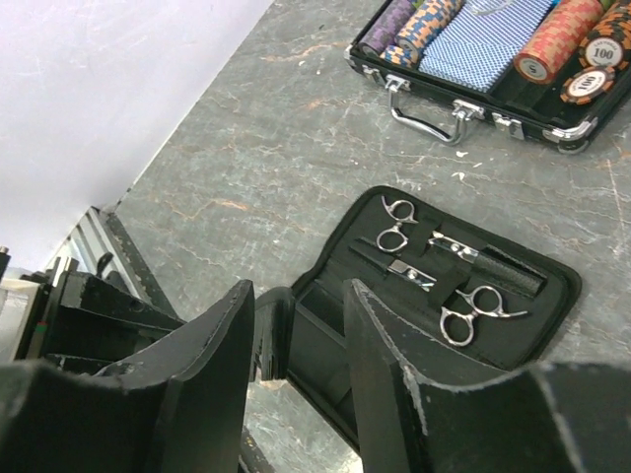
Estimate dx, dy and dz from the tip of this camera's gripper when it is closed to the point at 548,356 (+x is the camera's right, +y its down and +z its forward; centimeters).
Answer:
(17.8, 7.1, 16.8)

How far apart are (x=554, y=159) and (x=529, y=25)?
0.140 meters

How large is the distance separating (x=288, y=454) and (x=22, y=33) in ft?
2.287

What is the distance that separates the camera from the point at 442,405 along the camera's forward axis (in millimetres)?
46

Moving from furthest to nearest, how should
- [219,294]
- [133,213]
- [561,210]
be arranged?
[133,213]
[219,294]
[561,210]

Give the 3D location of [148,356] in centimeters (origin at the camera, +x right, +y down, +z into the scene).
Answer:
(-3.1, 2.2, 7.8)

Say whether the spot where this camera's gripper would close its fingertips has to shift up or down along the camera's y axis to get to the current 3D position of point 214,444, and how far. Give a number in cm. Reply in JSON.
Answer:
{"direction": "down", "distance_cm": 2.2}

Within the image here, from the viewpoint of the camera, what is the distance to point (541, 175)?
37.3cm

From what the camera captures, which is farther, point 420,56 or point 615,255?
point 420,56

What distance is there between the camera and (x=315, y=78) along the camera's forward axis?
0.595 meters

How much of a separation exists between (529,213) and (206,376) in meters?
0.356

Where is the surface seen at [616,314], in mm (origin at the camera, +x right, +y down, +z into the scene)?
(213, 56, 306)

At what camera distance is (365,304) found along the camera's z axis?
0.114m

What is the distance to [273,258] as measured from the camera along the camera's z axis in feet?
1.647

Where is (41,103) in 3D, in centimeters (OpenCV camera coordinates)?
(-45.0, -21.8, 68.1)

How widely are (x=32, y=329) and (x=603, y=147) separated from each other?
42.8cm

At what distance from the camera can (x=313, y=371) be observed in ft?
1.323

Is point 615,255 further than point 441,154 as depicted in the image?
No

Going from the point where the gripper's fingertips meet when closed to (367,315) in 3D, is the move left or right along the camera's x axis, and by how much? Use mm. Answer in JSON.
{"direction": "right", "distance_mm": 18}

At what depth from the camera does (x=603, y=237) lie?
32.9 centimetres

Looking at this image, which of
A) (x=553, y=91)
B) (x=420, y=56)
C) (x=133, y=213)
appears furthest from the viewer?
(x=133, y=213)

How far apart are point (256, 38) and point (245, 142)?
22.3cm

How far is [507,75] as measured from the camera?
0.404 metres

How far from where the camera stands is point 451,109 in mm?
451

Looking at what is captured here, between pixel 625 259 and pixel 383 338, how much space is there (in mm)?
310

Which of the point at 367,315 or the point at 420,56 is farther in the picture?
the point at 420,56

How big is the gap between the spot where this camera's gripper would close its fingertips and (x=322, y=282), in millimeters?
297
